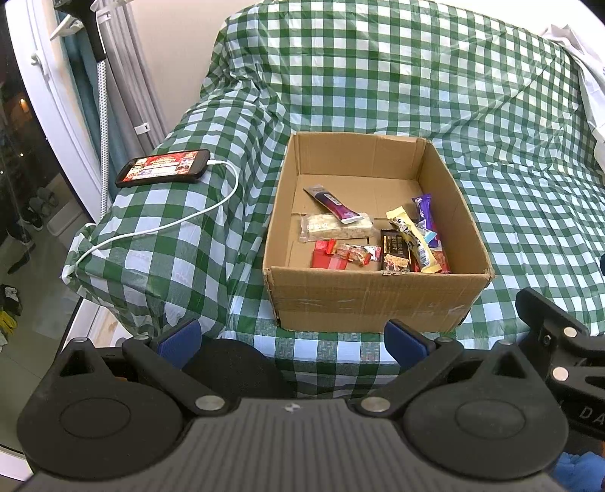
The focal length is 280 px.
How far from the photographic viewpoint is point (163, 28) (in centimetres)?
66.7

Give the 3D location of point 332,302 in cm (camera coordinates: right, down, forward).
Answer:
(4.5, 5.8, 32.4)

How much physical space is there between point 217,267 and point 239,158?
223mm

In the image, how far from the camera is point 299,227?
471mm

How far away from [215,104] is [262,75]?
0.18 meters

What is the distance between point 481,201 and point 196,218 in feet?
1.90

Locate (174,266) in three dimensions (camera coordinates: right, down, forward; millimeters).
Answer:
(-142, 16, 310)

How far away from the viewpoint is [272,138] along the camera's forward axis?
2.197 ft

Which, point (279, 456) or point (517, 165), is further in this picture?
point (517, 165)

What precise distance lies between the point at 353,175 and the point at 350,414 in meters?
0.55

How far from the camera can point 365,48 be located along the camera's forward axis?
22.54 inches

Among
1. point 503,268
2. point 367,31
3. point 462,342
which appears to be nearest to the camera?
point 462,342

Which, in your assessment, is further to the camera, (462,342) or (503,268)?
(503,268)

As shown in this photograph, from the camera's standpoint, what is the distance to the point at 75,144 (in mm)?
738

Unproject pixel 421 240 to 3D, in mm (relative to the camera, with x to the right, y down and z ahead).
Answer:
(182, -17, 376)

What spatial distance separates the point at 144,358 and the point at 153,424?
35 mm

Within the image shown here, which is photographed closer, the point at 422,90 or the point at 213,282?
the point at 213,282

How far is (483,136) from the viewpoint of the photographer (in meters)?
0.62

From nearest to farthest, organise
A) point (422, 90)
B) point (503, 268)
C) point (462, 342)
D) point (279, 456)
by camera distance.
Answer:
point (279, 456), point (462, 342), point (503, 268), point (422, 90)

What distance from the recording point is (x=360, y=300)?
31.5 cm

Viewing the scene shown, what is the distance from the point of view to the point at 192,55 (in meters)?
0.76

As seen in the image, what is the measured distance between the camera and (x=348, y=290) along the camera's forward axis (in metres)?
0.30

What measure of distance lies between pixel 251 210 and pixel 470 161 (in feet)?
1.90
